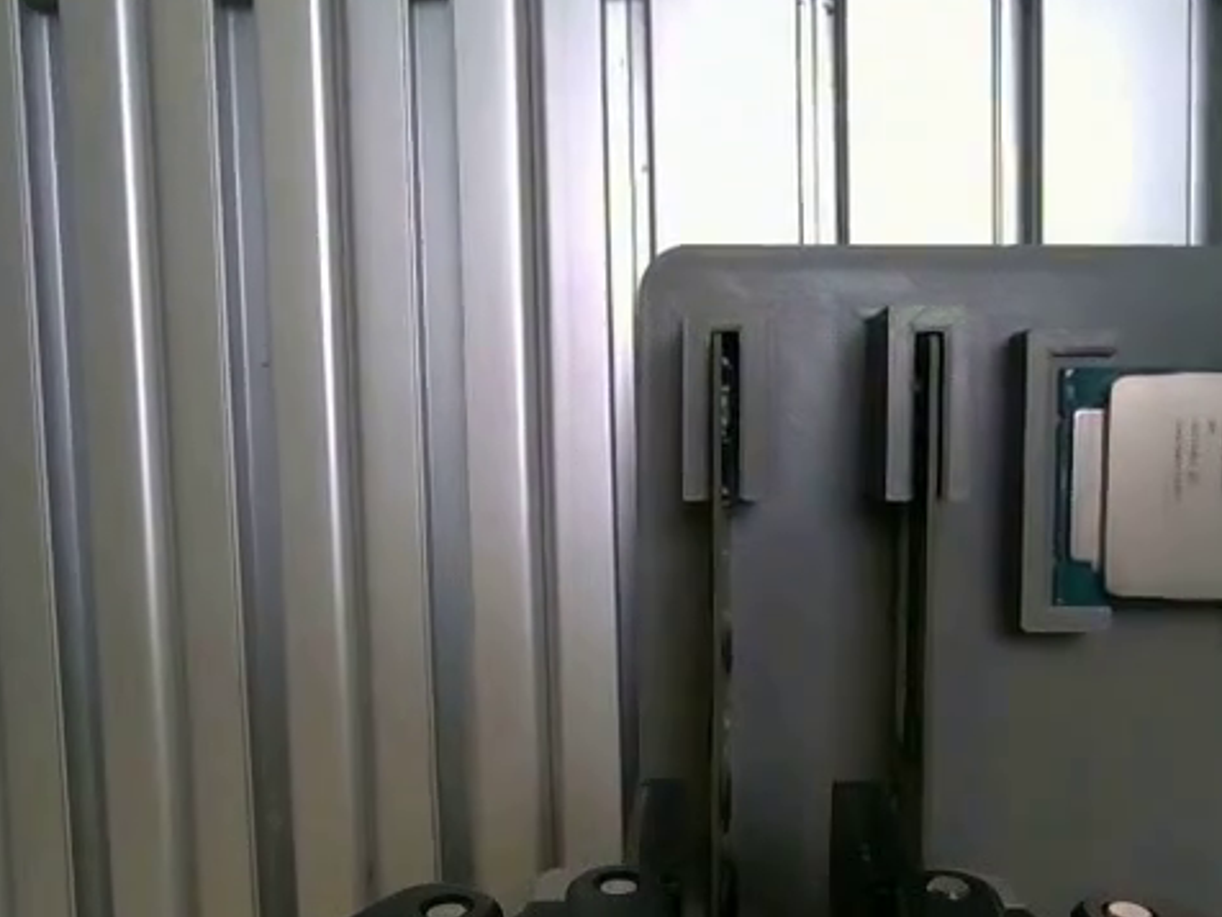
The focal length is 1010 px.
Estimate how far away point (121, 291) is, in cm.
21.0
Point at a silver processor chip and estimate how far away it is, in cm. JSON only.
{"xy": [1207, 448], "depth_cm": 18.5}
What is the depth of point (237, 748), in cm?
21.4
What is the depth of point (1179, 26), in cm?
20.3
